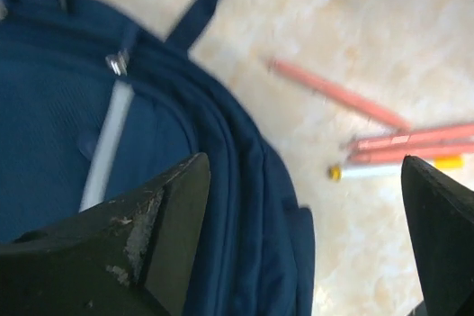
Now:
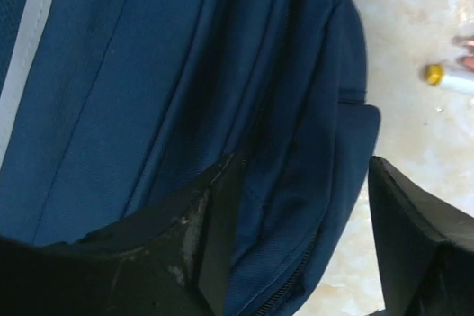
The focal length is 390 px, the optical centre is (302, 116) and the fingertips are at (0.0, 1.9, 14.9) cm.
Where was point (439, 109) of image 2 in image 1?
[347, 194]
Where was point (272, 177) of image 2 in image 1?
[257, 269]
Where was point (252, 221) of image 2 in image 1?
[251, 308]
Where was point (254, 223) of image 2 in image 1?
[252, 309]
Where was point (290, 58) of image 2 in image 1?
[248, 191]
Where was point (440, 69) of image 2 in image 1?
[338, 169]
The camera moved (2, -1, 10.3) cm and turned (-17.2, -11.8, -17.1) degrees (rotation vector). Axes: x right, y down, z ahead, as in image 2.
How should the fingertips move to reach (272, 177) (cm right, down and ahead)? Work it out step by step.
Match in image 1: (257, 269)
Lens distortion: small
Corrected for the turn = (257, 269) rotated by (17.2, 11.8, 17.1) degrees = (314, 138)
Parallax in x = 314 − 272 = 42 px
Pixels from centre = 314 − 302 = 12 px
Depth = (focal length × move right − pixels from centre × move ahead) ÷ parallax = (390 × 2 − 12 × 10.3) ÷ 42 = (780 − 123.6) ÷ 42 = 656.4 ÷ 42 = 15.6 cm
Right of the camera = (x − centre x) × depth ÷ focal length = (272 − 302) × 15.6 ÷ 390 = -1.2 cm
Down from the camera = (y − centre y) × depth ÷ focal length = (177 − 116) × 15.6 ÷ 390 = 2.4 cm
From the fingertips = (right, down, depth) − fingertips = (-1.2, 2.4, 15.6) − (0.0, 1.9, 14.9) = (-1.2, 0.5, 0.7) cm
Would closing now pinch that exact spot? yes
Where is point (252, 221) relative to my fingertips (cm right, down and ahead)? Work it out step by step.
Match in image 1: (251, 308)
Lens distortion: small
Corrected for the turn = (251, 308) rotated by (17.2, 11.8, 17.1) degrees = (300, 168)
Parallax in y = 168 − 221 = -53 px
Pixels from centre = 168 − 116 = 52 px
Depth = (focal length × move down − pixels from centre × move ahead) ÷ parallax = (390 × (-1) − 52 × 10.3) ÷ (-53) = (-390 − 535.6) ÷ (-53) = -925.6 ÷ (-53) = 17.5 cm
Right of the camera = (x − centre x) × depth ÷ focal length = (252 − 302) × 17.5 ÷ 390 = -2.2 cm
Down from the camera = (y − centre y) × depth ÷ focal length = (221 − 116) × 17.5 ÷ 390 = 4.7 cm
From the fingertips = (right, down, depth) − fingertips = (-2.2, 4.7, 17.5) − (0.0, 1.9, 14.9) = (-2.2, 2.8, 2.6) cm
Would closing now pinch that exact spot? no
